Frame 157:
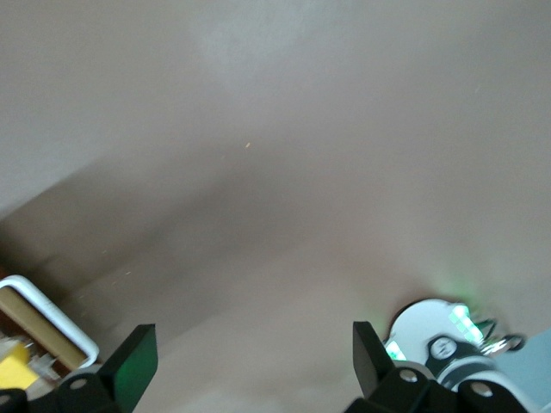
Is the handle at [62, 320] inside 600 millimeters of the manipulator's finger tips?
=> yep
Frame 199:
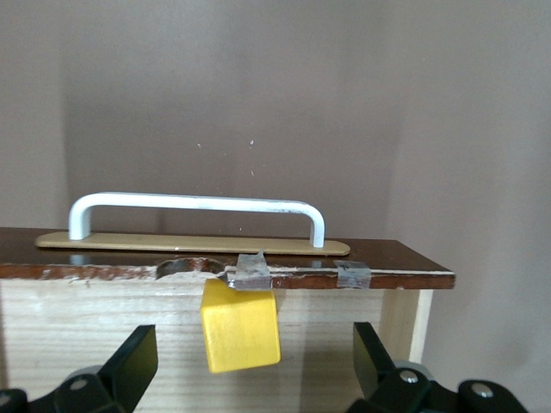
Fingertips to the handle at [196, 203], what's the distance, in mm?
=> 91 millimeters
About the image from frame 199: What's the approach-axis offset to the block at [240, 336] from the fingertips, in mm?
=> 51 millimeters
